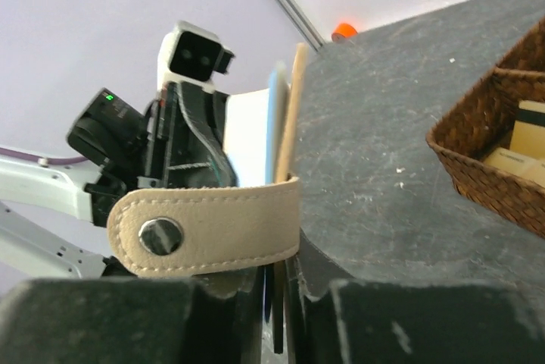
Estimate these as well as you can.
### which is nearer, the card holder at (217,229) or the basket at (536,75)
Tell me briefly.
The nearer one is the card holder.

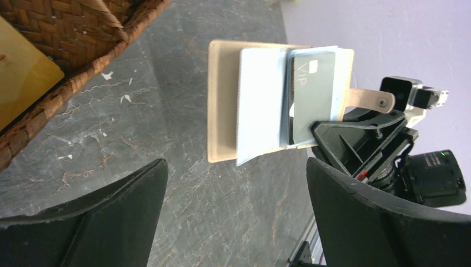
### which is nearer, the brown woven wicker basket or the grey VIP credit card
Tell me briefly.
The nearer one is the brown woven wicker basket.

